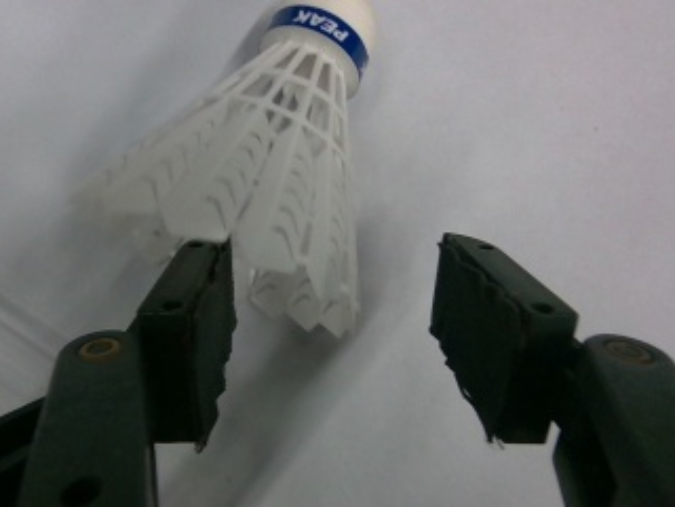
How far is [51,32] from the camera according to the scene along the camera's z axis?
0.371ft

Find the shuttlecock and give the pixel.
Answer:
[279, 180]

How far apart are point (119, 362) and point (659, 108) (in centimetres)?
15.9

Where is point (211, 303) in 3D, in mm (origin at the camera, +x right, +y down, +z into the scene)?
(-22, 9, 78)

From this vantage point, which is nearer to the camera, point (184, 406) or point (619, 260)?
point (184, 406)

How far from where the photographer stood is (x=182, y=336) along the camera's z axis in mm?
67

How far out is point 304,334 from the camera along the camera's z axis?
0.131 m

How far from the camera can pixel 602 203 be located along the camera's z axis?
14.2 cm

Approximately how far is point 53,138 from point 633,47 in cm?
16.5

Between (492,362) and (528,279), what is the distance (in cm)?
1.6

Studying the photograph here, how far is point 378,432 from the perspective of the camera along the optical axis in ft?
0.449

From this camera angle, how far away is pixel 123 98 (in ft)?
0.385

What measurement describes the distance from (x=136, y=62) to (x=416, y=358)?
114 millimetres

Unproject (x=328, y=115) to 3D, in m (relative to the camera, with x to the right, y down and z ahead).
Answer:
(-0.002, -0.027, 0.091)

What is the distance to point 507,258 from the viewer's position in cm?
9.1

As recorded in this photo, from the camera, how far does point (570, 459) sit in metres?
0.071

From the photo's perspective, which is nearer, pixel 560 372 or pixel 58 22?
pixel 560 372

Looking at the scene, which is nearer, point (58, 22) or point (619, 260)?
point (58, 22)
